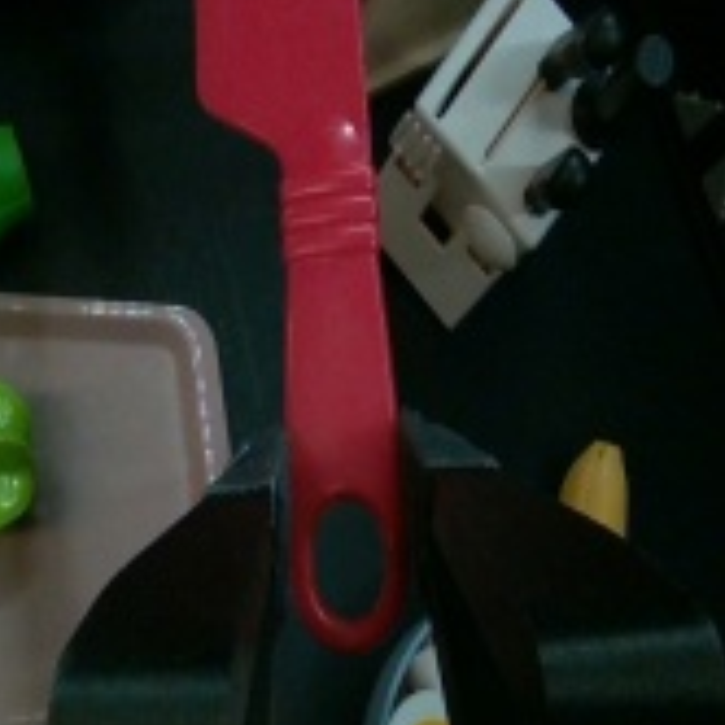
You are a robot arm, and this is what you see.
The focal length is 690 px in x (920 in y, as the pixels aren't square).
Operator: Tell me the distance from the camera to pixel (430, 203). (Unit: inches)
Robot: 13.8 inches
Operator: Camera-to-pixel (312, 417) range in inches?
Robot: 4.8 inches
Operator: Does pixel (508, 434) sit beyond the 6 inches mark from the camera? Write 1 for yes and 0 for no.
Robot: 1
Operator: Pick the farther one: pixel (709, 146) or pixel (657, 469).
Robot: pixel (709, 146)
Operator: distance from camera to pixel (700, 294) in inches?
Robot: 19.0 inches
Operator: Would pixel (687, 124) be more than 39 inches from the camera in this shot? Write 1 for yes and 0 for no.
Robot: 0
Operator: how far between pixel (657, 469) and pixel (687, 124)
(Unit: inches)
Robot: 8.0 inches
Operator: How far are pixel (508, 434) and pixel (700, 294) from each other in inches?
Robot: 7.5 inches
